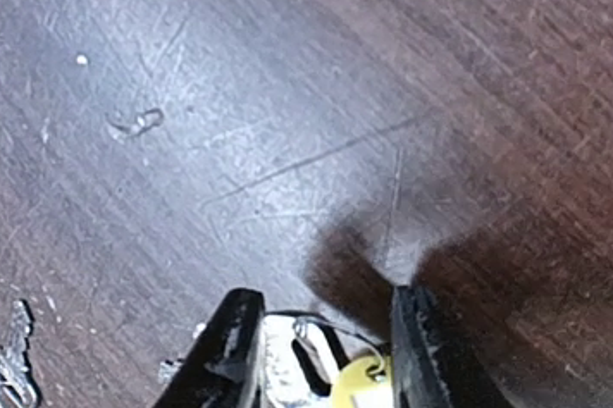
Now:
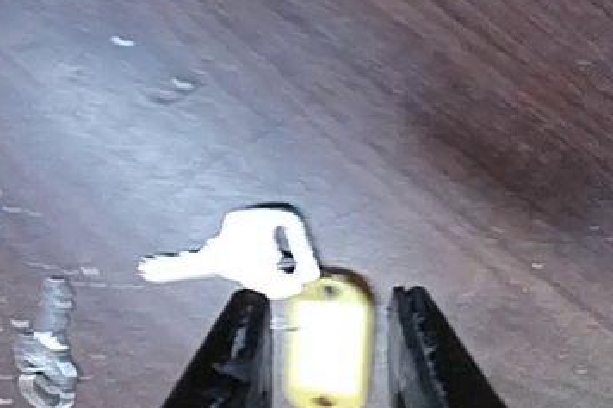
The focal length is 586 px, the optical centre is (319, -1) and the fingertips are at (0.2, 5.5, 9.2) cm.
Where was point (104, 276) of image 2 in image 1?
[60, 310]
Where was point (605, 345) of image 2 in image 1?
out of view
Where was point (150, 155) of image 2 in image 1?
[106, 194]
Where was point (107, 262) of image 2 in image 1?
[63, 298]
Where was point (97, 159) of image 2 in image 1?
[56, 188]
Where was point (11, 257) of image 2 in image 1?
out of view
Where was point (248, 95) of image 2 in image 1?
[210, 145]
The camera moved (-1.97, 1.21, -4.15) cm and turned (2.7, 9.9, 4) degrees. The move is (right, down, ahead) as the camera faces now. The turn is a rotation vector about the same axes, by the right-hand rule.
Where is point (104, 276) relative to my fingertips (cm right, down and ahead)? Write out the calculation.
Same point in image 1: (60, 310)
Lens distortion: too large to triangulate
Depth ≈ 16.0 cm
Right of the camera ≈ -6.7 cm
Down from the camera ≈ 8.6 cm
Offset = (right, down, depth) − fingertips = (-6.7, 8.6, 16.0) − (0.2, 5.5, 9.2) = (-6.9, 3.1, 6.8) cm
Is that point where the fingertips would close? no
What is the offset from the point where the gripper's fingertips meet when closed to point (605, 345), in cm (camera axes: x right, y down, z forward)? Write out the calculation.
Same point in image 1: out of view, so can't triangulate
Depth ≈ 12.1 cm
Right of the camera ≈ 7.4 cm
Down from the camera ≈ 9.0 cm
Offset = (right, down, depth) − fingertips = (7.4, 9.0, 12.1) − (0.2, 5.5, 9.2) = (7.2, 3.5, 2.9) cm
Is that point where the fingertips would close? no
